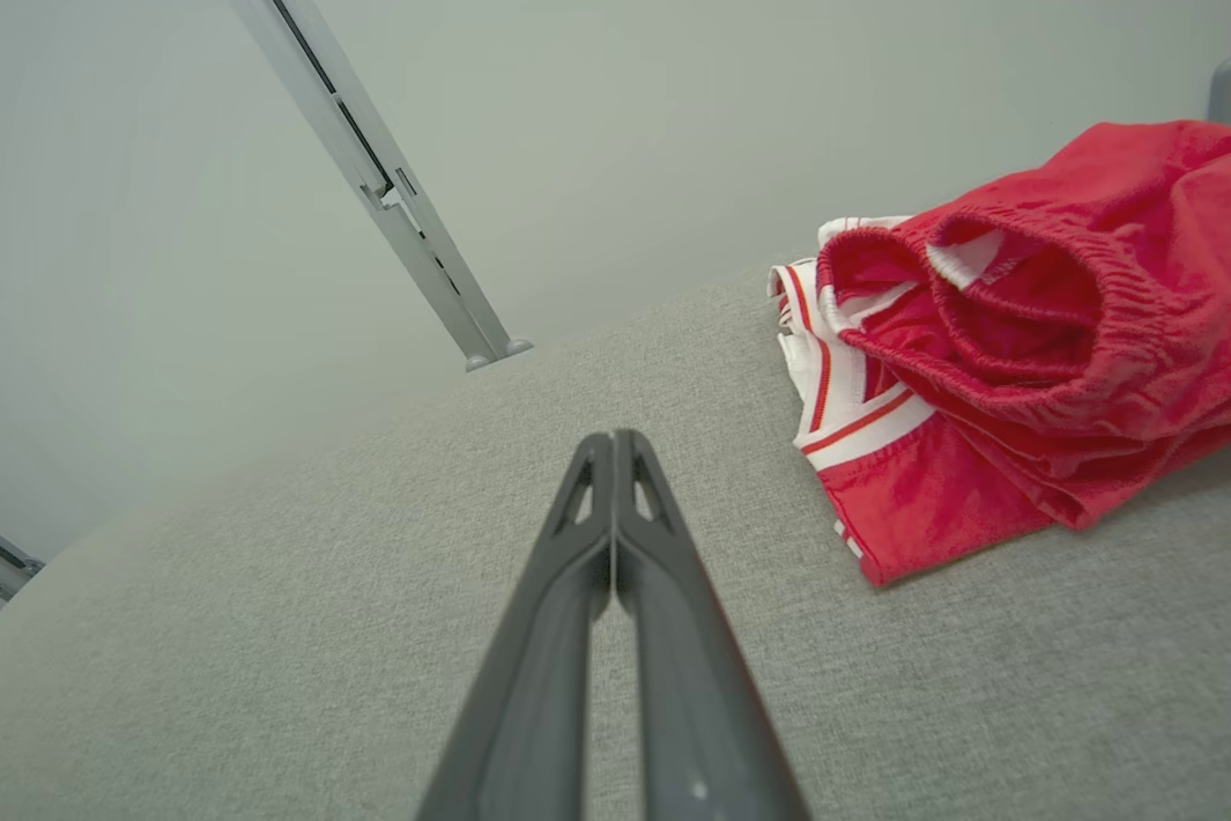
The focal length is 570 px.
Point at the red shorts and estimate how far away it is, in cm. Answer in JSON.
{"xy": [1181, 219], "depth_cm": 16.6}
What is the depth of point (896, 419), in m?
0.213
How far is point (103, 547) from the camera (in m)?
0.518
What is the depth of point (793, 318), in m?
0.280
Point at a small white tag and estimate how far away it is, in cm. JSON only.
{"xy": [963, 261], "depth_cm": 19.0}
